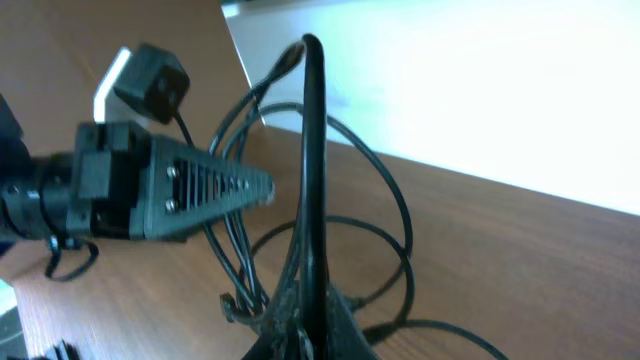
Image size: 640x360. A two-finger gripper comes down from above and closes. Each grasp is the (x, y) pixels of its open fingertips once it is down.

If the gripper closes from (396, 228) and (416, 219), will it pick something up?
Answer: Yes

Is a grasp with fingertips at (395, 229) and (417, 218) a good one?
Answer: Yes

